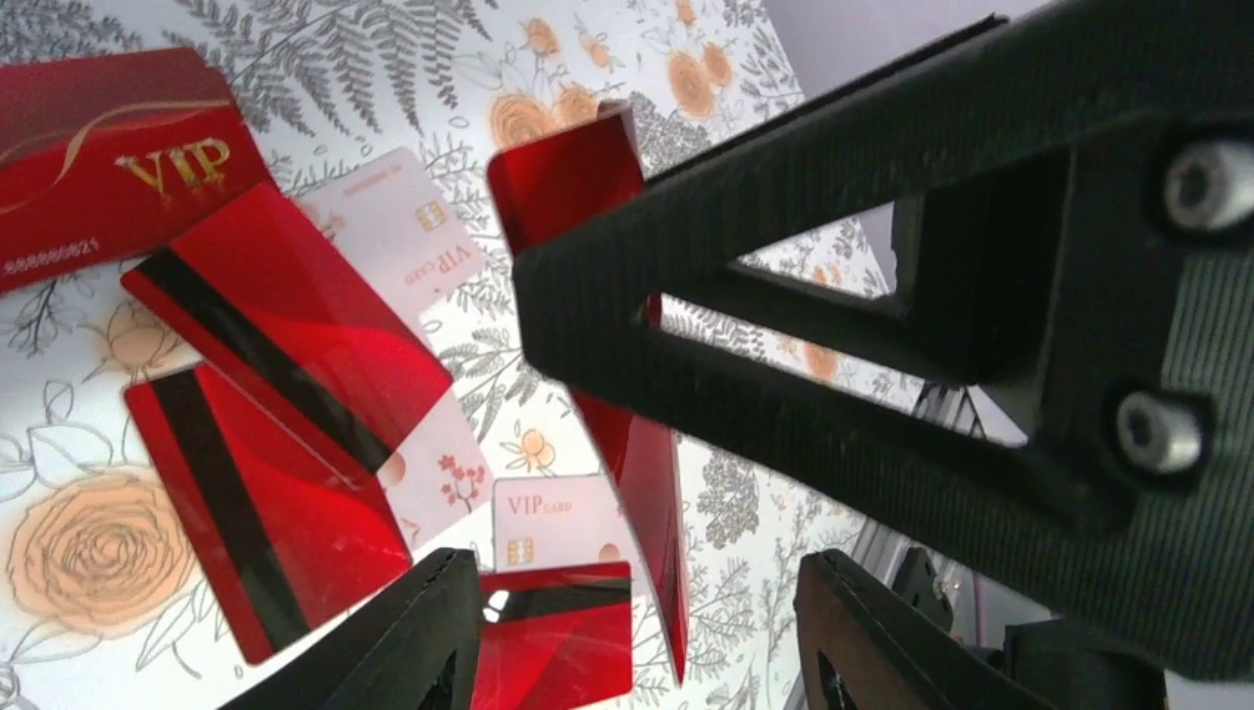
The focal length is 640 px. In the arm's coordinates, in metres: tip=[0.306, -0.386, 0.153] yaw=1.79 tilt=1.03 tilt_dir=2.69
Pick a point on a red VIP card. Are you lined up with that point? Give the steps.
Red VIP card: pixel (293, 536)
Going straight down, the gripper lands at: (642, 584)
Error right in the picture ~ -0.006 m
Error up in the picture ~ 0.011 m
Picture right, in the arm's axes = (cos(yaw), sin(yaw)) = (cos(1.79), sin(1.79)) = (-0.217, 0.976)
Picture up, in the arm's axes = (-sin(yaw), cos(yaw)) = (-0.976, -0.217)
Move = error right * picture right + error up * picture up = -0.006 * (-0.217, 0.976) + 0.011 * (-0.976, -0.217) = (-0.009, -0.008) m
New position = tip + move = (0.306, -0.386) + (-0.009, -0.008) = (0.297, -0.394) m
Length of the move = sqrt((-0.009)**2 + (-0.008)**2) = 0.012 m
Lined up (within 0.02 m)? 0.012 < 0.02, so yes
